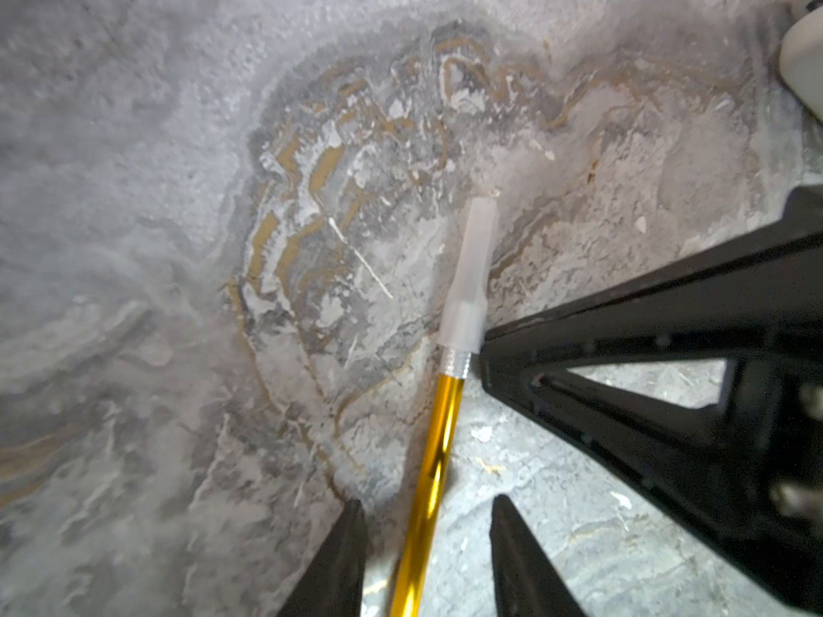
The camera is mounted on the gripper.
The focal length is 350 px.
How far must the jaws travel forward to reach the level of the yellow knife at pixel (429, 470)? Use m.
Close to 0.008 meters.
